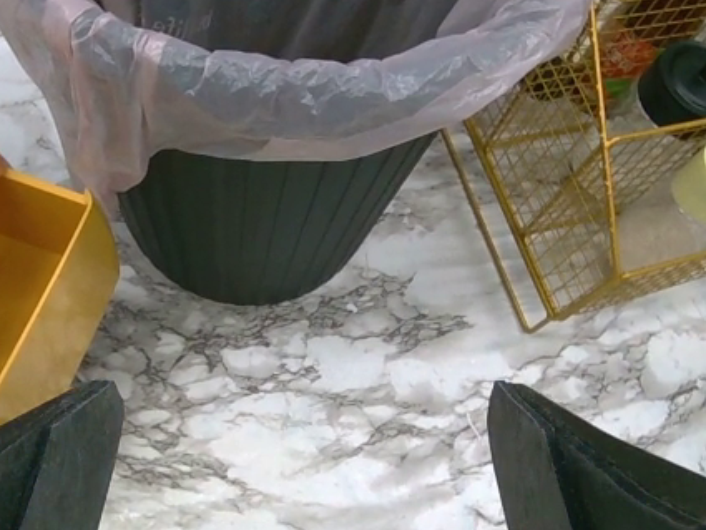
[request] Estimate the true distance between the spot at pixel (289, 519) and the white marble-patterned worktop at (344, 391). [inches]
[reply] 3.7 inches.
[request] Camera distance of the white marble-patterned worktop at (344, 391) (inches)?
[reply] 17.7 inches.
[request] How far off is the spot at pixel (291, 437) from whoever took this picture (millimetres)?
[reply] 429 millimetres.
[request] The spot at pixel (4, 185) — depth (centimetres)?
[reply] 28.9 centimetres.
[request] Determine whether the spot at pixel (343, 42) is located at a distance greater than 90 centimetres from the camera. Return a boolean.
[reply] False
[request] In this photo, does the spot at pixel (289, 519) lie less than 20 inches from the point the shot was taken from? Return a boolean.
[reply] True
